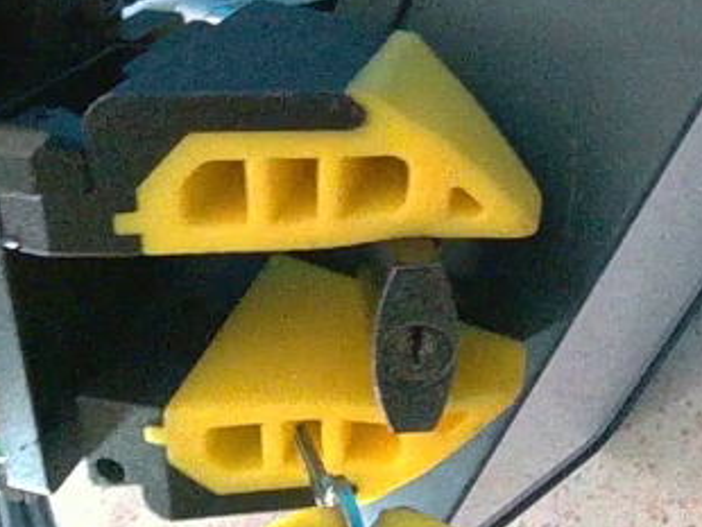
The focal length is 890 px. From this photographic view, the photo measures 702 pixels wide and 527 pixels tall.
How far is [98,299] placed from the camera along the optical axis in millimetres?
154

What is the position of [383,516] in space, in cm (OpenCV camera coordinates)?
(0.3, 2.5, 8.9)

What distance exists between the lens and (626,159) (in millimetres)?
148

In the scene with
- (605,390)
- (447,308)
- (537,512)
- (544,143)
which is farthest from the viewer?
(537,512)

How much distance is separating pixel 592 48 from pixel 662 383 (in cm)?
17.2

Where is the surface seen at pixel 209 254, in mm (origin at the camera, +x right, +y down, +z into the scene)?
(-29, -2, 180)

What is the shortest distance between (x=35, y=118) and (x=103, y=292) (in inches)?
1.46

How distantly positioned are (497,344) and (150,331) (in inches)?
2.49

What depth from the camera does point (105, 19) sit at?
6.23 inches

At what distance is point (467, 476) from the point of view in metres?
0.181

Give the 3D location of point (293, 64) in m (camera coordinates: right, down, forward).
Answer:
(-0.009, -0.030, 0.134)

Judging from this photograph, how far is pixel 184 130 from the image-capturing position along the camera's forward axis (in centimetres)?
12.4

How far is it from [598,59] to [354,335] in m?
0.063

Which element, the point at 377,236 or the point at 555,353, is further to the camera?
the point at 555,353

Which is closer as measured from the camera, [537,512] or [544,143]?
[544,143]

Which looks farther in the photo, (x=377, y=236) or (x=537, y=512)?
(x=537, y=512)

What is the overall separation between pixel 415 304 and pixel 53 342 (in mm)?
60

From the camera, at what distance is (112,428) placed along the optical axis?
0.496 ft

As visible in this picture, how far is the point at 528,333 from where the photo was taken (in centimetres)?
16.5

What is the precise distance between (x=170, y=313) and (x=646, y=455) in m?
0.180

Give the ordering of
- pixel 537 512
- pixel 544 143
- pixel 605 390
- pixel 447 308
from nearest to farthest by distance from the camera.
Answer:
pixel 447 308
pixel 544 143
pixel 605 390
pixel 537 512

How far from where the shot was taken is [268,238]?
13.3 centimetres

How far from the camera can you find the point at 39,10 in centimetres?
13.9
